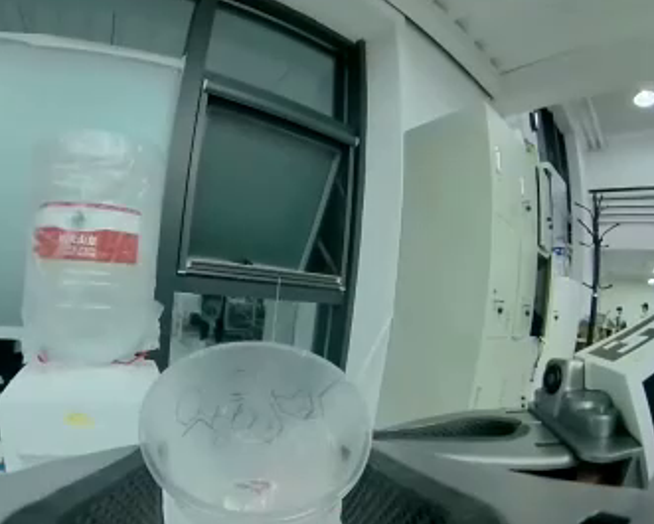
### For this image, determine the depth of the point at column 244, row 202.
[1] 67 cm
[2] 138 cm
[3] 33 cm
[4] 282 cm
2

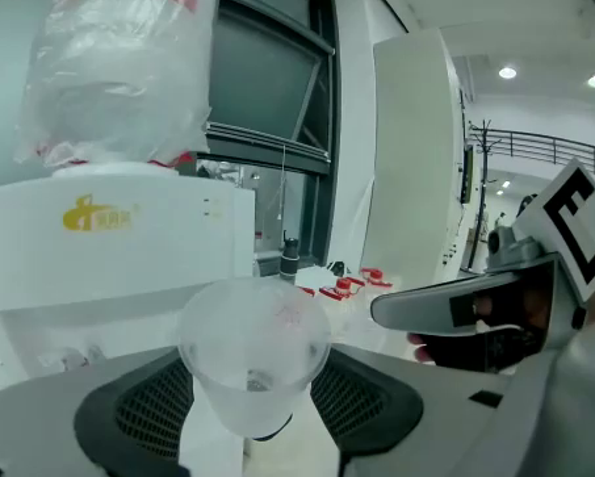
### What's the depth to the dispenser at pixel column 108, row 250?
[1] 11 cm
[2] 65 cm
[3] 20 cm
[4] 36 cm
1

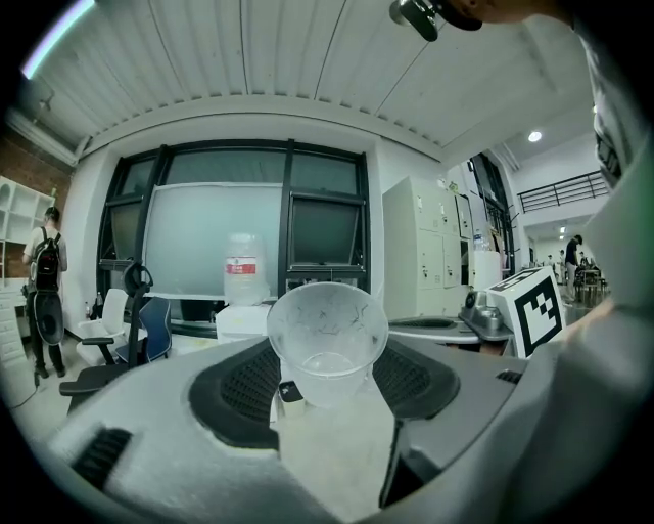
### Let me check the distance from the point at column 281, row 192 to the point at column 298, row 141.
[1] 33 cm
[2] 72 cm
2

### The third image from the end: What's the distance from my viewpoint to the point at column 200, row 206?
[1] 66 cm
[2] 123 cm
2

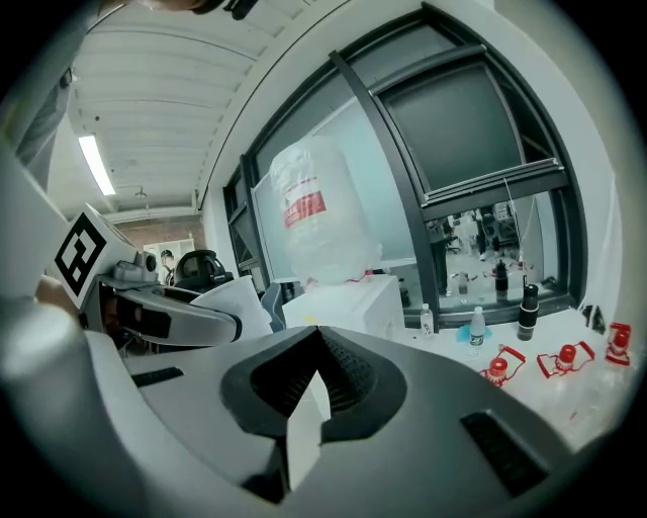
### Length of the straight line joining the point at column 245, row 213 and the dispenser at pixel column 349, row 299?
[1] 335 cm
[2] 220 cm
2

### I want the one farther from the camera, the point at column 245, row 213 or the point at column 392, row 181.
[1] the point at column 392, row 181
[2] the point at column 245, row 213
2

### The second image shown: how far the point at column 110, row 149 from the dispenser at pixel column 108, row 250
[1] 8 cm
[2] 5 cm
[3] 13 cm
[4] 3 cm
3

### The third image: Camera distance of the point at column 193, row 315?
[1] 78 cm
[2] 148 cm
2

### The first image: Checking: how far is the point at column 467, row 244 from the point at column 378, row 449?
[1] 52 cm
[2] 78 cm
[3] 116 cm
3

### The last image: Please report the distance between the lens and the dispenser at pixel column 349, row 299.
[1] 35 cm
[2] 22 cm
1

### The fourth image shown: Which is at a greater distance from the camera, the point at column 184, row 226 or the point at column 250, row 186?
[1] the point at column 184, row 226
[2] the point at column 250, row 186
1

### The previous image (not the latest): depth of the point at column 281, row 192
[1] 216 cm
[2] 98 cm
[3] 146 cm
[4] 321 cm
3

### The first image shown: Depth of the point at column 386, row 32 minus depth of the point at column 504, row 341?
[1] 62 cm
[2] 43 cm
2

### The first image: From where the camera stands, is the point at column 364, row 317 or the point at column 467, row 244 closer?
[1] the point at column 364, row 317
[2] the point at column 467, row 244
2

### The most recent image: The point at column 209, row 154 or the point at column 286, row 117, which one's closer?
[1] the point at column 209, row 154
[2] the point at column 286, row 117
2

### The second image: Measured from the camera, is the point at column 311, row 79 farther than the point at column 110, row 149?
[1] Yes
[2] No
1

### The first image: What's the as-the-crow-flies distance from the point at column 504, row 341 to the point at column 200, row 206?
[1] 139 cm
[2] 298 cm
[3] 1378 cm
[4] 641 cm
1

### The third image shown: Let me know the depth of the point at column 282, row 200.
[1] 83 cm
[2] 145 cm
2

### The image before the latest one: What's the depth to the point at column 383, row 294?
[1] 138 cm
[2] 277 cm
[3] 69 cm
1

